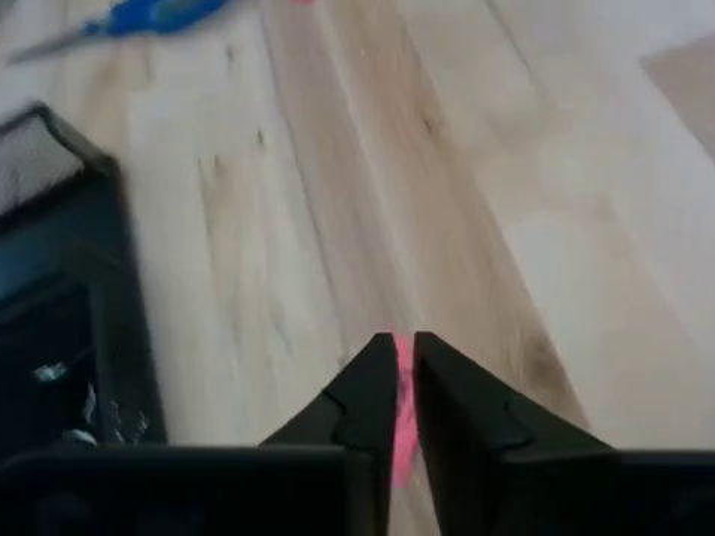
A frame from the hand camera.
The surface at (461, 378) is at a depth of 3.1 inches.
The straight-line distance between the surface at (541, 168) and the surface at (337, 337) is 4.5 inches.
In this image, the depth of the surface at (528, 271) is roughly 7.6 inches.
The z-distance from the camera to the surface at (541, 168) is 8.3 inches.
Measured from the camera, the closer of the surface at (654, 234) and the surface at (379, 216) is the surface at (654, 234).
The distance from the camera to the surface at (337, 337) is 8.0 inches.
